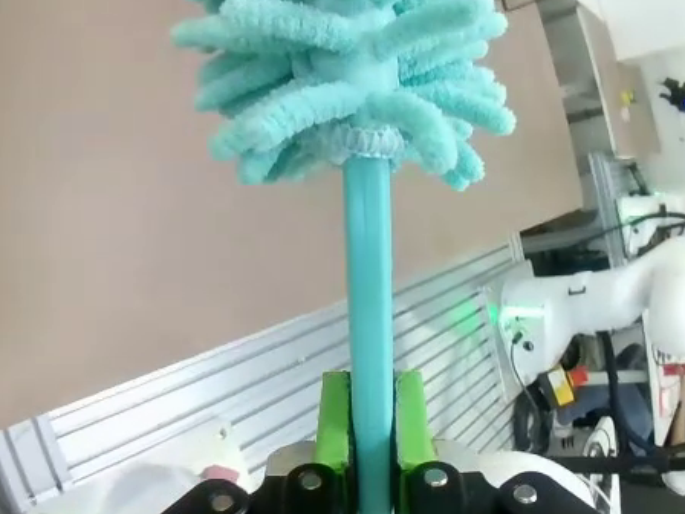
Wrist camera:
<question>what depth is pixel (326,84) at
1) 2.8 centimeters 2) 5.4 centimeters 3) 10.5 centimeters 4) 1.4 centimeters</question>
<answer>3</answer>
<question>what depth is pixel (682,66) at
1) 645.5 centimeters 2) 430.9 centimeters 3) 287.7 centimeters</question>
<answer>3</answer>
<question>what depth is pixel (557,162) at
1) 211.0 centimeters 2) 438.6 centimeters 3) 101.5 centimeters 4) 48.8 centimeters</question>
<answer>3</answer>
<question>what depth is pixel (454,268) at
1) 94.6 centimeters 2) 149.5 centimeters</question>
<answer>1</answer>
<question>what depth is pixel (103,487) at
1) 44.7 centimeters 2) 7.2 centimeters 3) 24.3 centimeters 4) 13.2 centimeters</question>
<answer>1</answer>
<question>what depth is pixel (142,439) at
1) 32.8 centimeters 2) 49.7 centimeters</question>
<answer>2</answer>
